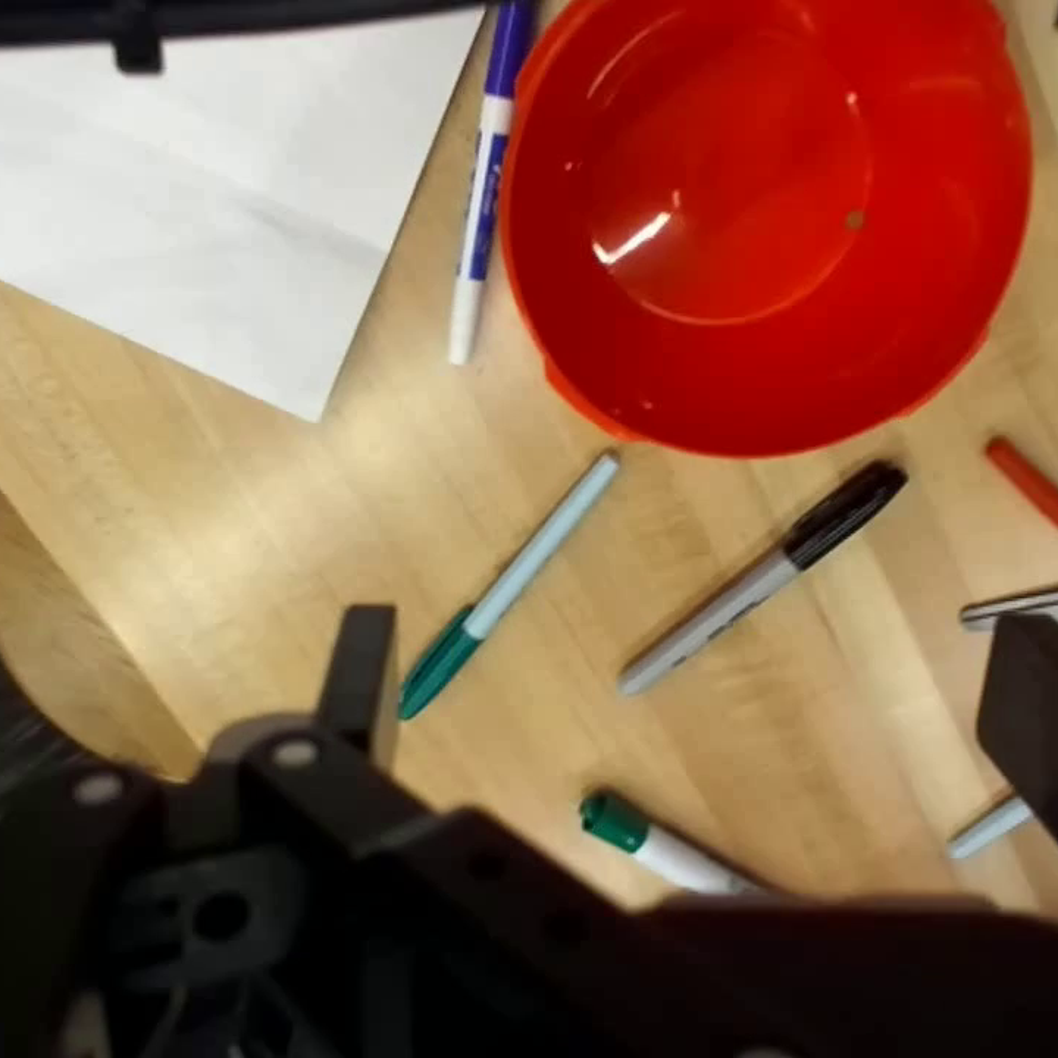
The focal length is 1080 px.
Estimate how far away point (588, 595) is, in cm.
41.9
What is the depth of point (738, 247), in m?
0.362
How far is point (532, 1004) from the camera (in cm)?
7.7
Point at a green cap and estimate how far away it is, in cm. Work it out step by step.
Pixel: (612, 820)
Opposite edges: (580, 803), (647, 837)
Apparent size = √((647 − 580)² + (837 − 803)²) = 75 px
Real size ≈ 3.2 cm
Depth = focal length × real size / apparent size = 1080 × 3.2 / 75 = 46.1 cm
